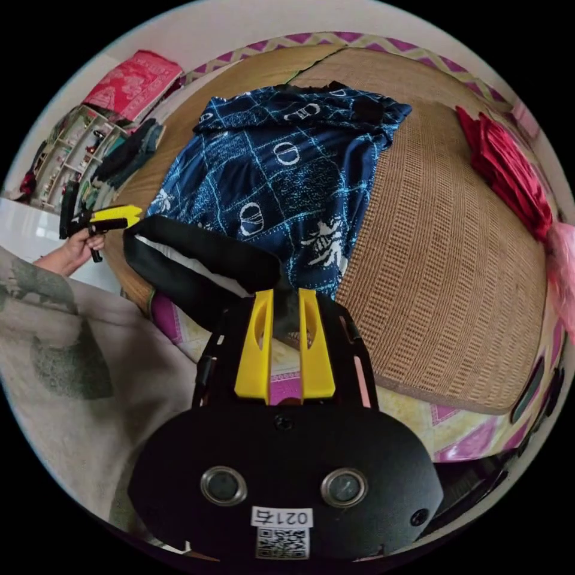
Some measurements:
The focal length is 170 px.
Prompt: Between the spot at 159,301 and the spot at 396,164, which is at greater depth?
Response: The spot at 159,301

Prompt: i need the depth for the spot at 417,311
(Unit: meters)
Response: 0.194 metres

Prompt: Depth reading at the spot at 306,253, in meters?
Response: 0.213 metres

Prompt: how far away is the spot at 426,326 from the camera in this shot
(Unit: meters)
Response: 0.190 metres

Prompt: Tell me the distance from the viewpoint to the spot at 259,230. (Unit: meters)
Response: 0.245 metres

